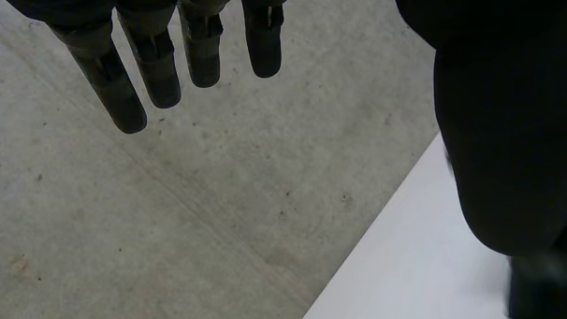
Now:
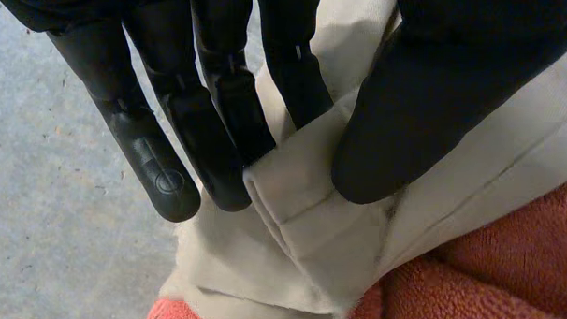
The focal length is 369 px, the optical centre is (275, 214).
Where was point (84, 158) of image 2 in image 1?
out of view
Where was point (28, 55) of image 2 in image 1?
[113, 266]
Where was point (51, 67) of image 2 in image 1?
[126, 277]
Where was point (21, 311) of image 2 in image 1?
out of view
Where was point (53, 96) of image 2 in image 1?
[119, 299]
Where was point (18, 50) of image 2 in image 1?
[108, 262]
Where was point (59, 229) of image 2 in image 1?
out of view
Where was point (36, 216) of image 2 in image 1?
out of view
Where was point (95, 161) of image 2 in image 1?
out of view
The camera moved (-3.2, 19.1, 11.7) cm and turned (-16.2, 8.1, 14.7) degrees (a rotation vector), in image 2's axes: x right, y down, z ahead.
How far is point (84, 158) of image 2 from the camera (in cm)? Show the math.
Match in image 1: out of view, so can't triangulate
Estimated depth ≈ 47.3 cm
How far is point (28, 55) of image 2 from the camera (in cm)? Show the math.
Match in image 1: (113, 266)
Lens distortion: small
Without the rotation = (113, 266) rotated by (16.2, -8.1, -14.7) degrees = (56, 211)
Shift in y = 211 - 55 = 156 px
Pixels from centre = 211 - 214 = -3 px
Depth = (focal length * move down - pixels from centre * move ahead) / shift = (369 * 19.1 - (-3) * 11.7) / 156 = (7047.9 - (-35.1)) / 156 = 7083 / 156 = 45.4 cm
